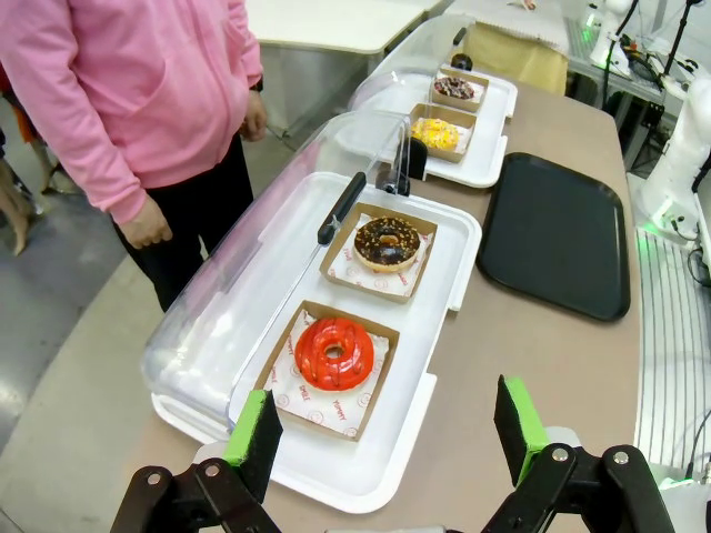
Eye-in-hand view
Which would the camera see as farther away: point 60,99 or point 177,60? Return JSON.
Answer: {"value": "point 177,60"}
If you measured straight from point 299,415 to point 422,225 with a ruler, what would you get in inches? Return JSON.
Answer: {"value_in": 13.0}
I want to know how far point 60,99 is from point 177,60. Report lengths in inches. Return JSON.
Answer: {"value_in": 7.6}
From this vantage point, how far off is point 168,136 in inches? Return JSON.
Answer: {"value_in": 22.9}
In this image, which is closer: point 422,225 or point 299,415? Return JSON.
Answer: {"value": "point 299,415"}
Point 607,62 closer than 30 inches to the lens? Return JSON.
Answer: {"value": false}
